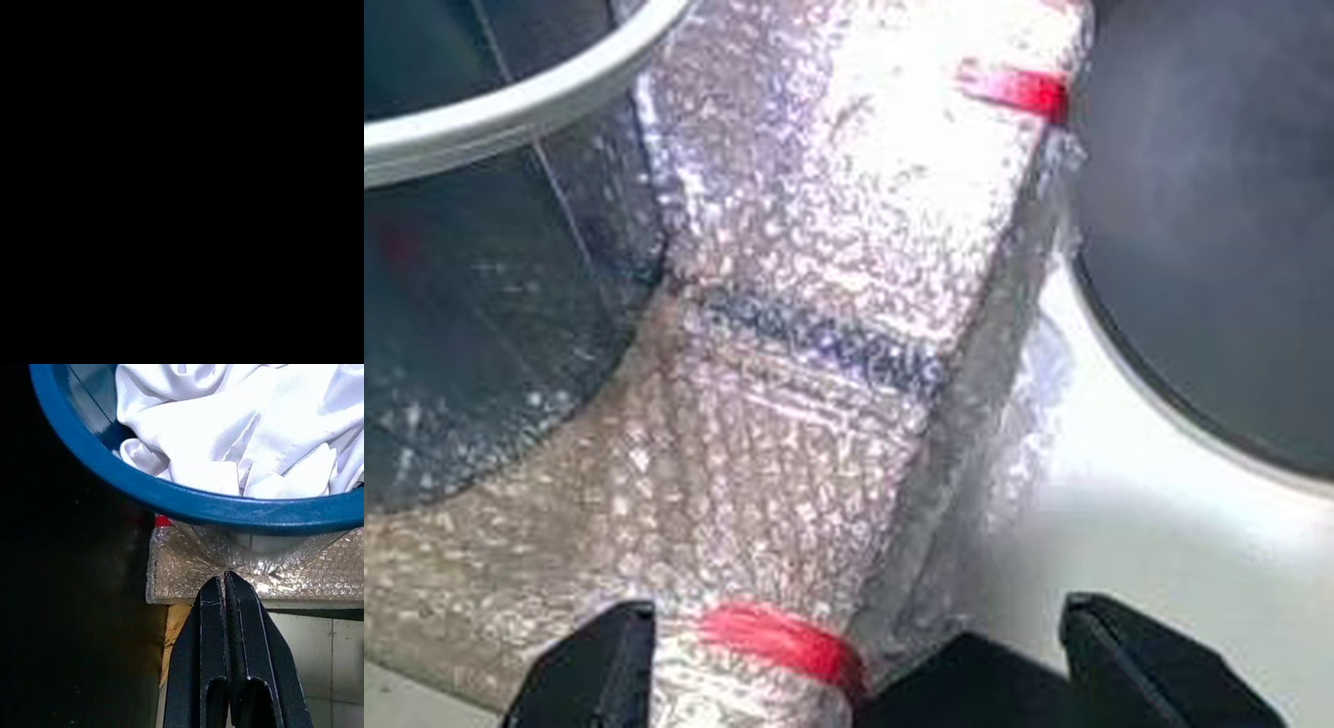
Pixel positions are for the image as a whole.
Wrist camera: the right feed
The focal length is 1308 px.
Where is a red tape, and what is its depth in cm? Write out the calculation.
Location: (769, 646)
Edge pixels: (709, 612), (862, 674)
Apparent size = sqrt((862 - 709)^2 + (674 - 612)^2) = 165 px
Actual size ≈ 6.3 cm
Distance from the camera = focal length * actual size / apparent size = 1308 * 6.3 / 165 = 49.9 cm
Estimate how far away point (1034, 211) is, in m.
0.537
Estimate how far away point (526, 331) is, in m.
0.396
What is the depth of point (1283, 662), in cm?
65.5
